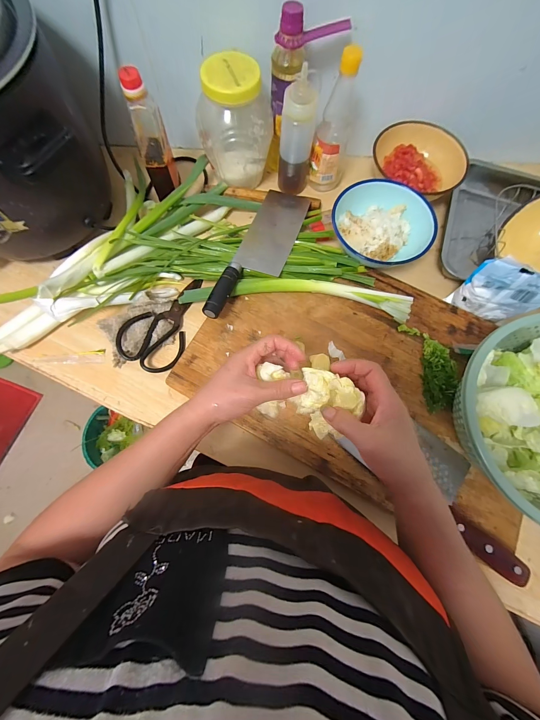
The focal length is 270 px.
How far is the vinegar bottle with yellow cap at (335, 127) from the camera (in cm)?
49.2
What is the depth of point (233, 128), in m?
0.430
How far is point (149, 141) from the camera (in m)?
0.433
